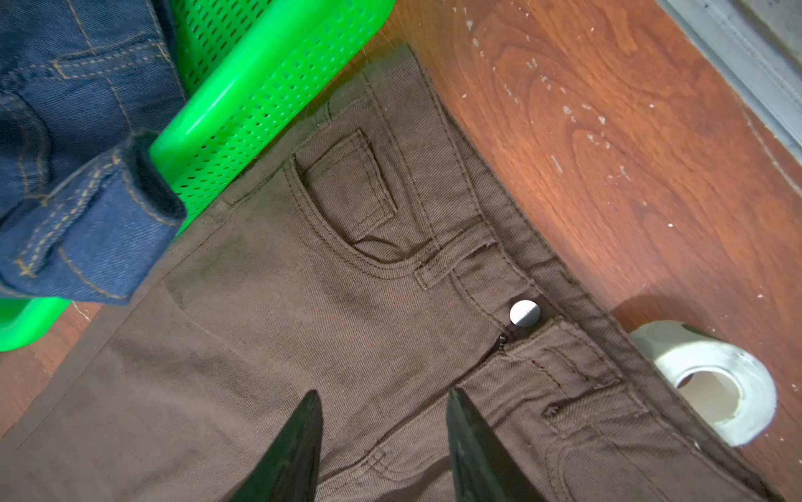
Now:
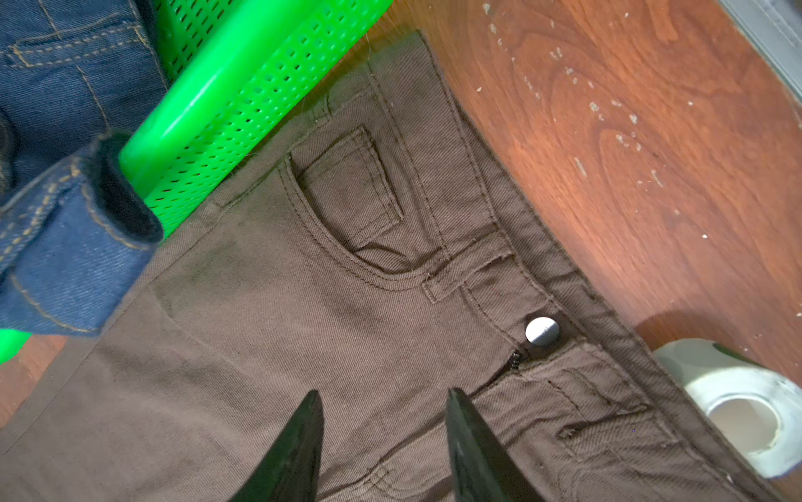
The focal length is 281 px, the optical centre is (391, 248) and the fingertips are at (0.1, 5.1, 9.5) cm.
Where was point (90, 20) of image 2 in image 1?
[120, 38]
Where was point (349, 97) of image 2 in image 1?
[348, 103]
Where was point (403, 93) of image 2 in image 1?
[396, 99]
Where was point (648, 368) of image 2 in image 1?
[621, 345]
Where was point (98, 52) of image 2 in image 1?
[126, 66]
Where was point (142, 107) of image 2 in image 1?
[162, 114]
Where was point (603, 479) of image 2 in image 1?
[587, 456]
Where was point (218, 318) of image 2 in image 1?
[225, 309]
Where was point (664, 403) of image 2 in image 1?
[636, 376]
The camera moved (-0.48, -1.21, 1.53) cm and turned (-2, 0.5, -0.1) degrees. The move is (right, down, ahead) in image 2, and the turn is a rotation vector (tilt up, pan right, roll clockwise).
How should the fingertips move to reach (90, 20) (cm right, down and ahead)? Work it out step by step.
Same point in image 1: (120, 38)
Lens distortion: small, but non-square pixels can throw off triangulation
Depth ≈ 15.8 cm
Right of the camera ≈ -17.0 cm
Down from the camera ≈ -12.0 cm
Offset = (right, down, depth) - fingertips = (-17.0, -12.0, 15.8) - (0.1, 5.1, 9.5) = (-17.1, -17.1, 6.3) cm
Between the fingers? no
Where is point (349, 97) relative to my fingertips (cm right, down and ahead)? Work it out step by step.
Same point in image 1: (348, 103)
Lens distortion: small
Without the rotation = (348, 103) rotated by (2, -0.5, 0.1) degrees = (345, 90)
Shift in y = 90 - 97 = -7 px, too small to triangulate
Depth ≈ 17.0 cm
Right of the camera ≈ -2.5 cm
Down from the camera ≈ -8.5 cm
Offset = (right, down, depth) - fingertips = (-2.5, -8.5, 17.0) - (0.1, 5.1, 9.5) = (-2.6, -13.6, 7.5) cm
Between the fingers? no
